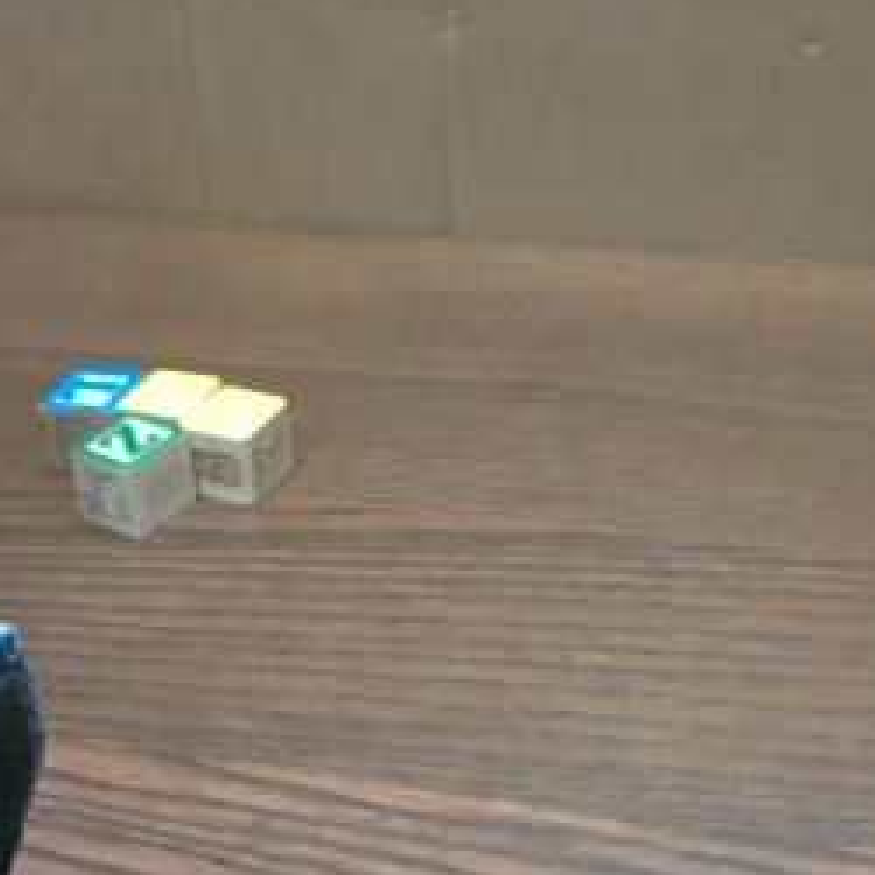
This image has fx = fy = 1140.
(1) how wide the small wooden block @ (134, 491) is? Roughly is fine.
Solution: 39 mm
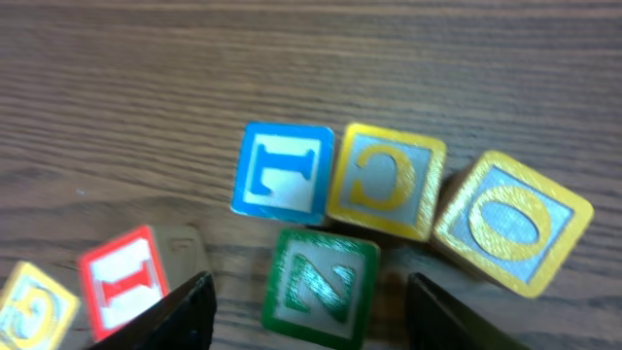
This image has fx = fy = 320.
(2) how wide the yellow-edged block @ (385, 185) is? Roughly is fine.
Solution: 29 mm
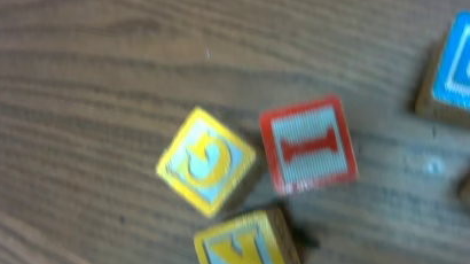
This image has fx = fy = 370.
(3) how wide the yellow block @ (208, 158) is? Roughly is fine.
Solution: 30 mm
